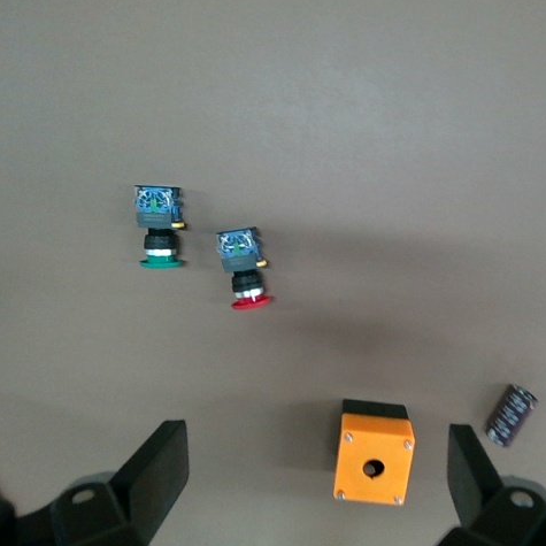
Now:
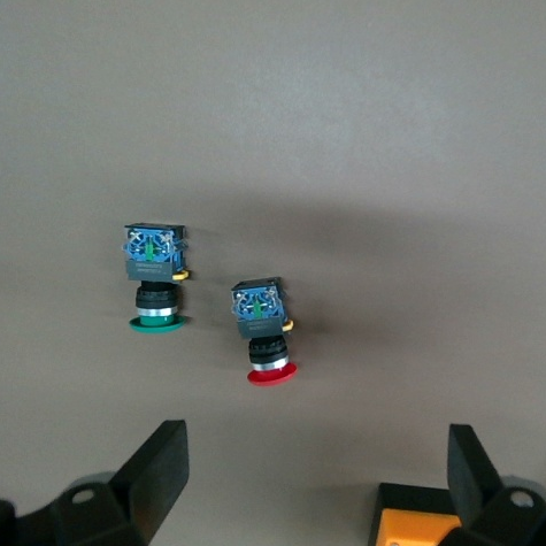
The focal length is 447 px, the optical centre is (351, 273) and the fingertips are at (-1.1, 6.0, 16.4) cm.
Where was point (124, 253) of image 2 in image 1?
[135, 207]
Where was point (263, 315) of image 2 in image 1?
[241, 253]
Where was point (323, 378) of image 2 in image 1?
[292, 309]
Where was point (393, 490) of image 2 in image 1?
[353, 403]
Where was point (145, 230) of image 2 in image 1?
[150, 188]
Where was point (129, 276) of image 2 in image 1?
[138, 224]
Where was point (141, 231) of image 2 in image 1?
[147, 189]
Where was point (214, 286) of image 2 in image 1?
[204, 236]
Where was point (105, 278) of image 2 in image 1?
[120, 230]
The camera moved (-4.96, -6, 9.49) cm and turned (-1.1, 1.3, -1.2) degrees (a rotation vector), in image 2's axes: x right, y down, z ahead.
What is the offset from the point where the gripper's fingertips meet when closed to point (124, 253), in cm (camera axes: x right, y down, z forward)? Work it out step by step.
Match in image 1: (135, 207)
Lens distortion: small
Corrected for the turn = (135, 207) rotated by (1.1, -1.3, 1.2) degrees = (123, 193)
Disparity in y = 193 - 253 = -60 px
Pixels from centre = 193 - 273 = -80 px
Depth = (focal length * move down - pixels from centre * move ahead) / disparity = (447 * (-6) - (-80) * 9.49) / (-60) = (-2682 - (-759.2)) / (-60) = -1922.8 / (-60) = 32.0 cm
Right of the camera ≈ -16.4 cm
Down from the camera ≈ -1.4 cm
Offset = (right, down, depth) - fingertips = (-16.4, -1.4, 32.0) - (-1.1, 6.0, 16.4) = (-15.3, -7.4, 15.6) cm
Between the fingers? no
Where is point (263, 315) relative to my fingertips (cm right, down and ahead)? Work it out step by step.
Match in image 1: (241, 253)
Lens distortion: small
Corrected for the turn = (241, 253) rotated by (1.1, -1.3, 1.2) degrees = (231, 242)
Disparity in y = 242 - 315 = -73 px
Pixels from centre = 242 - 273 = -31 px
Depth = (focal length * move down - pixels from centre * move ahead) / disparity = (447 * (-6) - (-31) * 9.49) / (-73) = (-2682 - (-294.19)) / (-73) = -2387.81 / (-73) = 32.7 cm
Right of the camera = (x - centre x) * depth / focal length = (263 - 351) * 32.7 / 447 = -6.4 cm
Down from the camera = (y - centre y) * depth / focal length = (315 - 273) * 32.7 / 447 = 3.1 cm
Offset = (right, down, depth) - fingertips = (-6.4, 3.1, 32.7) - (-1.1, 6.0, 16.4) = (-5.3, -2.9, 16.3) cm
Between the fingers? no
